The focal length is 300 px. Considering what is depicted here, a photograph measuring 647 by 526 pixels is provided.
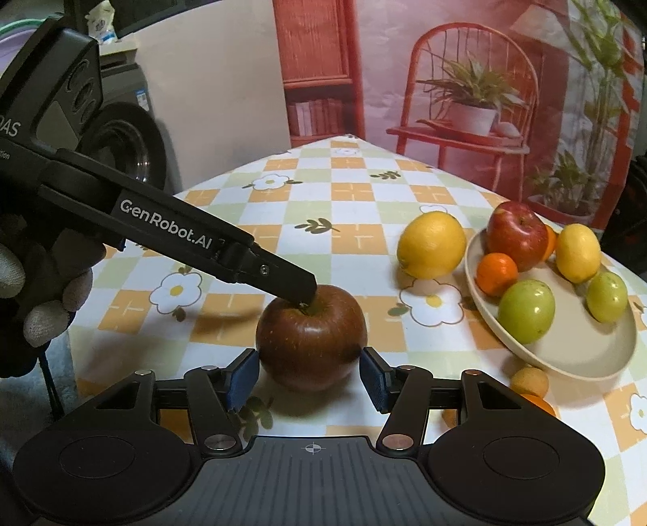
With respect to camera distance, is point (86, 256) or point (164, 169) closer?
point (86, 256)

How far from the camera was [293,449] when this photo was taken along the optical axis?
57mm

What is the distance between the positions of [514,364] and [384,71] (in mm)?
758

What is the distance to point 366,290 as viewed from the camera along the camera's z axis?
9.84 inches

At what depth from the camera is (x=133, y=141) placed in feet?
3.111

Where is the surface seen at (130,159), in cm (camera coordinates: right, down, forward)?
(-73.4, -50.6, 100.3)

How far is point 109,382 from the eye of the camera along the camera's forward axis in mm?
195

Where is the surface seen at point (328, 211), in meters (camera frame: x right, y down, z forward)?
(0.022, -0.084, 0.351)

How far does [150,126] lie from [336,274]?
1.131 metres

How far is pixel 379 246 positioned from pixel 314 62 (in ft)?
2.093

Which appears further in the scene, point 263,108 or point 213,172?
point 213,172

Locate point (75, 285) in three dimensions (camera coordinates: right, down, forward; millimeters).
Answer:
(-117, 1, 118)

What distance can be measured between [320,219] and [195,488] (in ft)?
1.039

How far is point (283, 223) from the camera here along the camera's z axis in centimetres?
33.7

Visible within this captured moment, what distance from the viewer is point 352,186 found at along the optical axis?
399 millimetres

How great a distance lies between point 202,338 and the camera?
226 mm

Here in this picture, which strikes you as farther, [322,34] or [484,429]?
[322,34]

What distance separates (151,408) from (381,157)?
512 millimetres

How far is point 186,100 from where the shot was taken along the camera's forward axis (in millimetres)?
993

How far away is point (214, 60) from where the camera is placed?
0.876 m

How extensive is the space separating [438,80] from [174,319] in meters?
0.819

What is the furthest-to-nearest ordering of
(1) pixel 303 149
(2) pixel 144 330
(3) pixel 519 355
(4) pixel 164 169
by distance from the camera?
(4) pixel 164 169 > (1) pixel 303 149 > (2) pixel 144 330 > (3) pixel 519 355

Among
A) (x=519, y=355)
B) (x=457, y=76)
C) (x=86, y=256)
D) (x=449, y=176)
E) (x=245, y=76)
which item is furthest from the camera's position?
(x=245, y=76)
